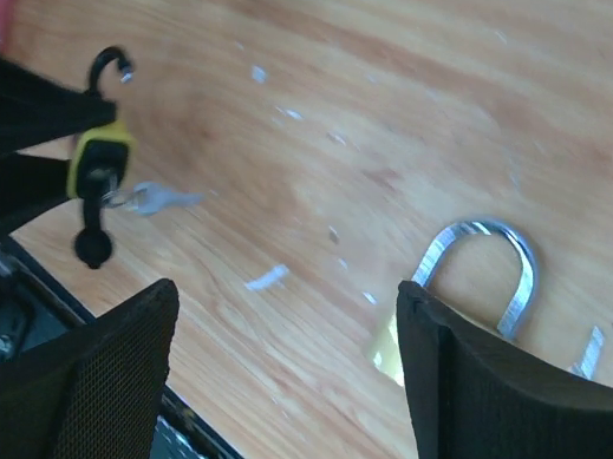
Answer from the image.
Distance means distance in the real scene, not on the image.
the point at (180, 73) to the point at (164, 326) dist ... 28.1 cm
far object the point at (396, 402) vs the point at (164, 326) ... the point at (396, 402)
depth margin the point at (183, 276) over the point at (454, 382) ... 27.1 cm
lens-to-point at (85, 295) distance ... 40.8 cm
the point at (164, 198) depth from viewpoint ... 37.3 cm
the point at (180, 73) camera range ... 37.2 cm
